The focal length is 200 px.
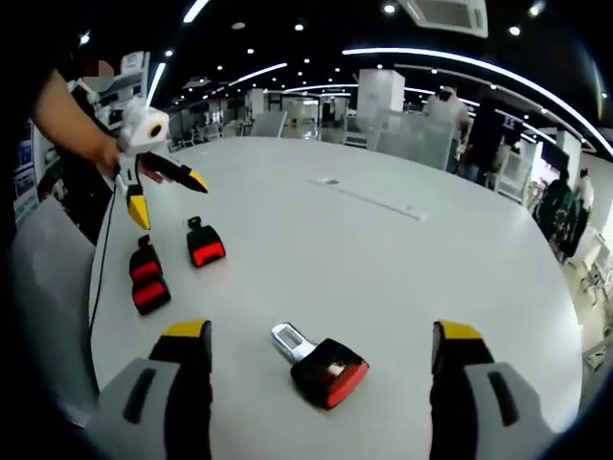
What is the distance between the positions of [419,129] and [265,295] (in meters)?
1.057

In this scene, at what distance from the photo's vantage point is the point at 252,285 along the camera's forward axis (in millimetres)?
232

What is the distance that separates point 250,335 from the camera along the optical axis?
175 millimetres

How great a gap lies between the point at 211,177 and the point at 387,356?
67.0 cm

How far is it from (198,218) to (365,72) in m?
5.441

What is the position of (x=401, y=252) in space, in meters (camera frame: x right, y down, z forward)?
(0.137, 0.029, 0.292)

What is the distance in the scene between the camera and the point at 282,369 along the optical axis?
0.148m

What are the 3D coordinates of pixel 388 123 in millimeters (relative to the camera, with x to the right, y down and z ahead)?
(409, -607, 931)

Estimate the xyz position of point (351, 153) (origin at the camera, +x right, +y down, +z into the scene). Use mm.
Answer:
(177, -379, 891)

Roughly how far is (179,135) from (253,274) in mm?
6059

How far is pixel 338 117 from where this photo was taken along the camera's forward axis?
5468mm

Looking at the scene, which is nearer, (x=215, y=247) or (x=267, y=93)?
(x=215, y=247)

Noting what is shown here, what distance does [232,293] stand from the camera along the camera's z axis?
217mm

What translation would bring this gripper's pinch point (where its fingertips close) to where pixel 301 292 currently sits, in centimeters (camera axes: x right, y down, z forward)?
(-1.8, 0.6, 10.1)

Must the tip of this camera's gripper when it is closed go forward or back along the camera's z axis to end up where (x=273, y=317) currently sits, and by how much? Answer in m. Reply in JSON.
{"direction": "forward", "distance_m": 0.070}

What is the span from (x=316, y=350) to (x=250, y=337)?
0.237 ft

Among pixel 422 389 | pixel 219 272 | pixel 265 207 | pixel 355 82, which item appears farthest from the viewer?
pixel 355 82

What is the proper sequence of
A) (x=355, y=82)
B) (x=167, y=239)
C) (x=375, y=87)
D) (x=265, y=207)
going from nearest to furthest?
1. (x=167, y=239)
2. (x=265, y=207)
3. (x=375, y=87)
4. (x=355, y=82)

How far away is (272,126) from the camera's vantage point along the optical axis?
1.435 meters

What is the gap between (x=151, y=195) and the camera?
487 millimetres

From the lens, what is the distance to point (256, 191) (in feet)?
1.581

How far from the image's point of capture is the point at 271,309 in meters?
0.204

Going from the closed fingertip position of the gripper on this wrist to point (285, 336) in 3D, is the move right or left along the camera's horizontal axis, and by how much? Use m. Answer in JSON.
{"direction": "left", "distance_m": 0.029}

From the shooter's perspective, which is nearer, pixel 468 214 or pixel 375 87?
pixel 468 214

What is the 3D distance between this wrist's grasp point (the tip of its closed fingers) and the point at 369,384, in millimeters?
83

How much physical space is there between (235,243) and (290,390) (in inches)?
8.97

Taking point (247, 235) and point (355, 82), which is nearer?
point (247, 235)
